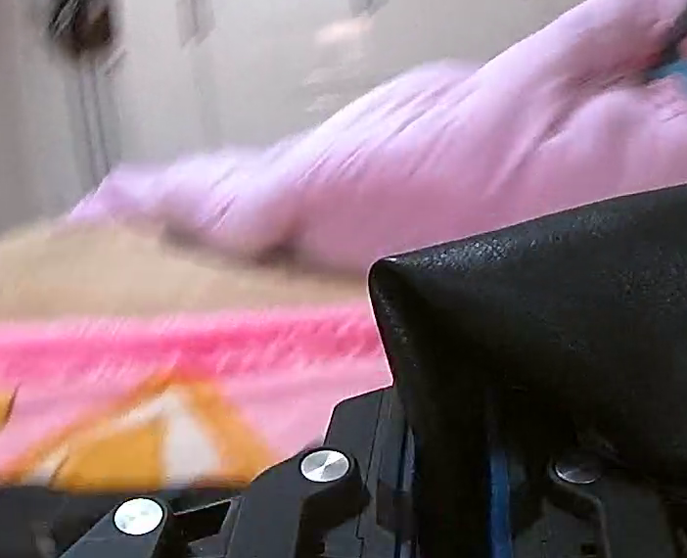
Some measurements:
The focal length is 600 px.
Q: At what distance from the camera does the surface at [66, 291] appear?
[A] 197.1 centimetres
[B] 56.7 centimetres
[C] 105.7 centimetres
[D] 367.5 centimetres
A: [C] 105.7 centimetres
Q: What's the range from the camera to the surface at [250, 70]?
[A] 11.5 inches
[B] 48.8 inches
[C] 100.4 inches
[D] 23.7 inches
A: [C] 100.4 inches
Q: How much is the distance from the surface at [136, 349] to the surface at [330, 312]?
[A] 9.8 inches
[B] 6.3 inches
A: [A] 9.8 inches
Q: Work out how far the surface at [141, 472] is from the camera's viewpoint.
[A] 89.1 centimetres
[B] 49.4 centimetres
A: [B] 49.4 centimetres
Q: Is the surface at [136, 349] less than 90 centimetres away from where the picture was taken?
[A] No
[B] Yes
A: [B] Yes
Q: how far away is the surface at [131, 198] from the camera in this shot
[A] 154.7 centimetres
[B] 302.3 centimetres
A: [A] 154.7 centimetres
